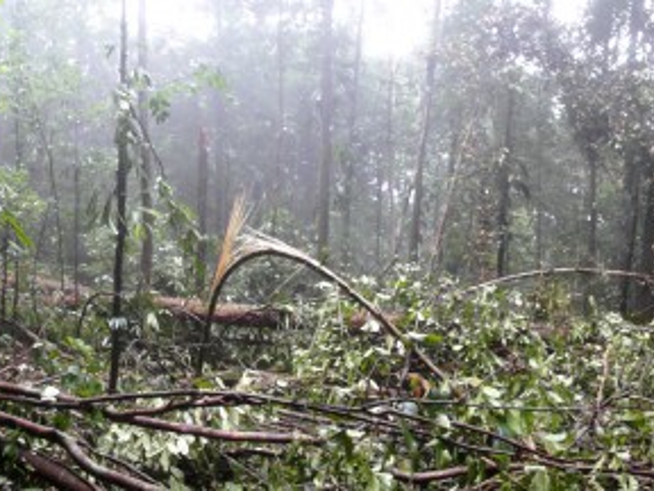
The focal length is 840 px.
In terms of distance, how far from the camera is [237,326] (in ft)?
22.1

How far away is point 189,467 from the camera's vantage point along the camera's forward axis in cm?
348

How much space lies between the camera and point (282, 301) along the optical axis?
4415 millimetres

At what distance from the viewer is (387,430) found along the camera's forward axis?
2.17 m

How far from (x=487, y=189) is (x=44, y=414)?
11081 mm

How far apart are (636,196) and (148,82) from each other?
1185cm

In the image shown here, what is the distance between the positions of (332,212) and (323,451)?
81.8 feet

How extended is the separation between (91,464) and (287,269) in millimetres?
9030

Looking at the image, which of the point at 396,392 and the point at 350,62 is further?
the point at 350,62

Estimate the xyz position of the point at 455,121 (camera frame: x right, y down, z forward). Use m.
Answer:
(2.90, -2.79, 18.68)

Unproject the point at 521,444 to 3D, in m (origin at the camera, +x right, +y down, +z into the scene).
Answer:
(0.49, 0.50, 2.06)

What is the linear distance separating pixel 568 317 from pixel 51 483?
12.6 feet

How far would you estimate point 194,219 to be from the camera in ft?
11.2

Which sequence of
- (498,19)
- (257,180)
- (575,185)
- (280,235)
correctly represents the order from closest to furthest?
(498,19), (280,235), (575,185), (257,180)

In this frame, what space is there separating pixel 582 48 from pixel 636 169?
3103 mm

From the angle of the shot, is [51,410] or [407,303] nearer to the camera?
[51,410]

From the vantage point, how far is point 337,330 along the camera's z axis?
11.8ft

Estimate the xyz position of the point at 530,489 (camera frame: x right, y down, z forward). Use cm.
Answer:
(51, 62, 206)

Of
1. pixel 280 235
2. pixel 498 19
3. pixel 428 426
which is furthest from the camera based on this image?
pixel 280 235

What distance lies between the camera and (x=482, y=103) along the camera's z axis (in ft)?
53.6

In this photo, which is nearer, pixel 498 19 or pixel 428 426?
pixel 428 426

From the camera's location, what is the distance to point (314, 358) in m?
3.34

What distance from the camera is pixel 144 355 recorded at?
472 cm
